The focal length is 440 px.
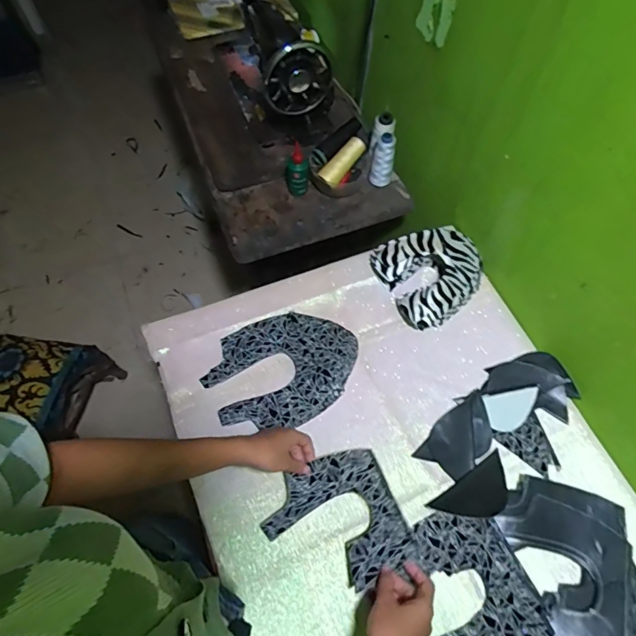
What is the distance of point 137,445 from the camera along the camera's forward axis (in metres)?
0.471

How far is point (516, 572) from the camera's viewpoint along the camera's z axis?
1.935 feet

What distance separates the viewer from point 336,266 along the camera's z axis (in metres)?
0.835

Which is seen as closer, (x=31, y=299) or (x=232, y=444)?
(x=232, y=444)

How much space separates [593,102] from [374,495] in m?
0.574

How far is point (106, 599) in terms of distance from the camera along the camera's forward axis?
0.245 metres

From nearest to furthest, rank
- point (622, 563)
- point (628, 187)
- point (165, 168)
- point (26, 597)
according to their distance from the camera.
point (26, 597), point (628, 187), point (622, 563), point (165, 168)

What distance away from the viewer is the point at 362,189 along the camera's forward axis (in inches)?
36.93

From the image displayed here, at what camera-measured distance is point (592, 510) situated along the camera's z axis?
61.6cm

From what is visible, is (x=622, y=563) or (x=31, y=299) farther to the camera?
(x=31, y=299)

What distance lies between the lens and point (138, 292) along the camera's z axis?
1.756m

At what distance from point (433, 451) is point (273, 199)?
587 millimetres

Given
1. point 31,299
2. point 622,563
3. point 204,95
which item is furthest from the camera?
point 31,299

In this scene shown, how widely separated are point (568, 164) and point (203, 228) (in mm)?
1525

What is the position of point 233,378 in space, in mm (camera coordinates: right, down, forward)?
(-140, 101, 737)

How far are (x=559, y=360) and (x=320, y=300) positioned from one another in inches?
16.21

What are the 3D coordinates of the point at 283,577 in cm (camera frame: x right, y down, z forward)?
(-4.7, 35.4, 60.6)

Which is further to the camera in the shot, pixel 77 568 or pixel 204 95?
pixel 204 95

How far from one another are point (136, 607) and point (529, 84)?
725 mm

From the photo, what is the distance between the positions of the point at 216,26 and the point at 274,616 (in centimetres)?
136.3

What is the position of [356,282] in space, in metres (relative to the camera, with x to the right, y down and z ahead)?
(0.072, -0.066, 0.824)

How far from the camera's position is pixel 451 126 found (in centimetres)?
83.2

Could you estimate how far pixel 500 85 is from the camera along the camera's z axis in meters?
0.673
